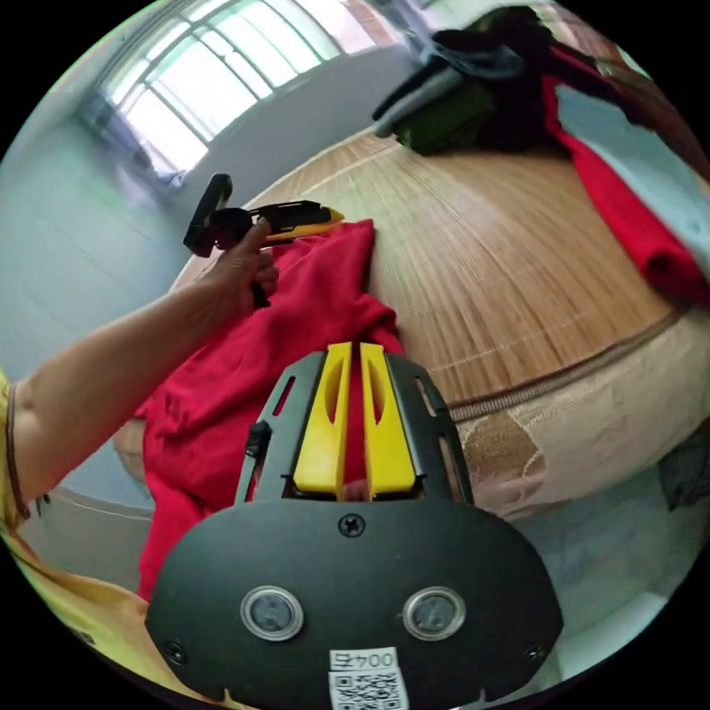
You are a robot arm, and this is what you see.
I'd like to know which is nearer the camera: pixel column 354, row 307 or pixel column 455, row 184. Should be pixel column 354, row 307.
Please compare pixel column 292, row 286 and pixel column 301, row 319 and say which is nearer to the camera. It's pixel column 301, row 319.
Can you tell me whether pixel column 534, row 252 or pixel column 203, row 449 is closer to the camera? The nearer one is pixel column 534, row 252.
Now find how far pixel column 405, row 240 is from pixel column 534, row 252. I get 16cm.
Depth to pixel column 405, row 240, please. Somewhere near 27cm.
